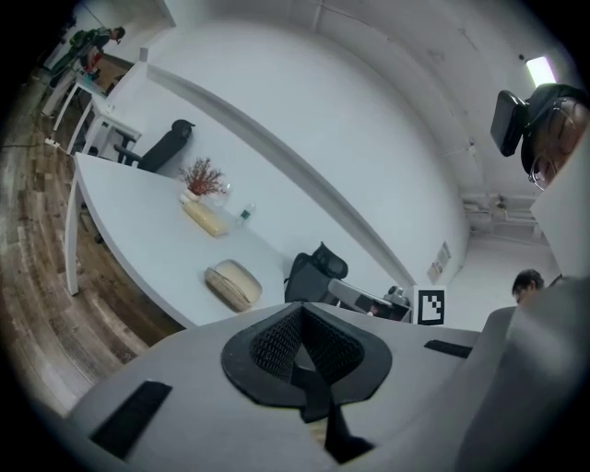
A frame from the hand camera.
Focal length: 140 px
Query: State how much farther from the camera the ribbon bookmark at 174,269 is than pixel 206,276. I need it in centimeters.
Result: Ribbon bookmark not found.
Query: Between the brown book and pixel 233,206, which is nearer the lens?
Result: Not in frame.
